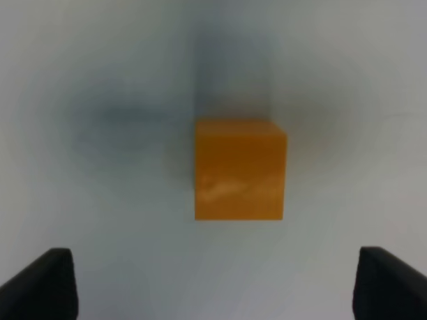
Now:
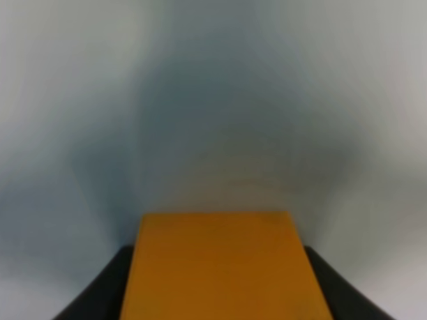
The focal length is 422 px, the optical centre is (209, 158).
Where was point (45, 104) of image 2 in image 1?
[156, 63]
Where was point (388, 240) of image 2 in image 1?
[341, 140]
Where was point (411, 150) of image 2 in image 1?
[345, 83]
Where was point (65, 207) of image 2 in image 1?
[162, 122]
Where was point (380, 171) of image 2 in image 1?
[330, 95]
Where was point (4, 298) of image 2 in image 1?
[126, 181]
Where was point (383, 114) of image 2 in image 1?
[326, 62]
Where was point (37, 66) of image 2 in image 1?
[154, 43]
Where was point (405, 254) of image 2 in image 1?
[353, 149]
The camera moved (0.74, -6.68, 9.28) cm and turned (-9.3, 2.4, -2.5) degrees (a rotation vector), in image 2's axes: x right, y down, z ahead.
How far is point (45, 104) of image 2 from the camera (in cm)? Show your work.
Same point in image 1: (156, 63)
Lens distortion: small
Corrected for the turn = (156, 63) rotated by (9.3, -2.4, 2.5) degrees = (141, -16)
Shift in y = -16 - 104 = -120 px
Pixels from centre = -16 - 158 = -174 px
Depth = (focal length * move down - pixels from centre * move ahead) / shift = (422 * (-6.68) - (-174) * 9.28) / (-120) = (-2818.96 - (-1614.72)) / (-120) = -1204.24 / (-120) = 10.0 cm
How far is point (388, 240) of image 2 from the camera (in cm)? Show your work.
Same point in image 1: (341, 140)
Lens distortion: small
Corrected for the turn = (341, 140) rotated by (9.3, -2.4, 2.5) degrees = (326, 76)
Shift in y = 76 - 240 = -164 px
Pixels from centre = 76 - 158 = -82 px
Depth = (focal length * move down - pixels from centre * move ahead) / shift = (422 * (-6.68) - (-82) * 9.28) / (-164) = (-2818.96 - (-760.96)) / (-164) = -2058 / (-164) = 12.5 cm
